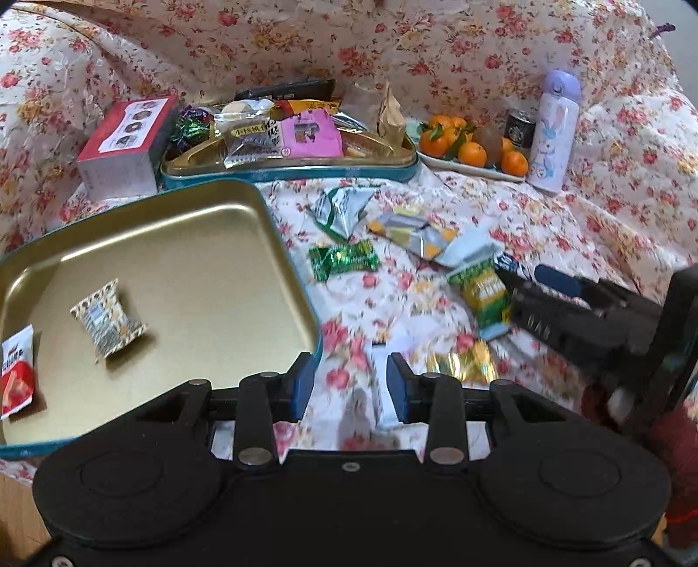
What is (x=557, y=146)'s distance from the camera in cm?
37.9

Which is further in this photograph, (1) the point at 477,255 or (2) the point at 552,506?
(1) the point at 477,255

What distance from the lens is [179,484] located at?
0.05 metres

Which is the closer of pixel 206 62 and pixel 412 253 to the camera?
pixel 412 253

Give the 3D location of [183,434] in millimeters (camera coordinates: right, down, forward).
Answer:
(-38, 34, 61)

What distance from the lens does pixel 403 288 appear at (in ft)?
0.90

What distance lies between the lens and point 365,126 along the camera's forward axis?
1.201ft

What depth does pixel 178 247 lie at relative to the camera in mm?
266

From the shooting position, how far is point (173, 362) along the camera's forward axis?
0.669ft

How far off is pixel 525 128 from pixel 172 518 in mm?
568

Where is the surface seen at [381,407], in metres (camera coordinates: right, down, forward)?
(0.020, 0.083, 0.207)

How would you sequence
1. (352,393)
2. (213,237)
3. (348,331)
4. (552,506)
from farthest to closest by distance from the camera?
1. (213,237)
2. (348,331)
3. (352,393)
4. (552,506)

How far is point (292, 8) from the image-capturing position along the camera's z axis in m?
0.29

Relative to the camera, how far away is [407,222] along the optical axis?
0.30m

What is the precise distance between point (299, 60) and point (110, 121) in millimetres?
273

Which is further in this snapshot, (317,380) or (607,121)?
(607,121)

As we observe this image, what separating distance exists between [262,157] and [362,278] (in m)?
0.17

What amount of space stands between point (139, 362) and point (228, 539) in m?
0.21

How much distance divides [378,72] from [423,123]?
116mm

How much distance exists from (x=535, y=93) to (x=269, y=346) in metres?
0.54

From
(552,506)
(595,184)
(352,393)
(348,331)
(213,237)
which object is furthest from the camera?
(595,184)

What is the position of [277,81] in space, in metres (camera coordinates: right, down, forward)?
(-0.114, -0.307, 0.416)

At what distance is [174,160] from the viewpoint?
29.7 cm
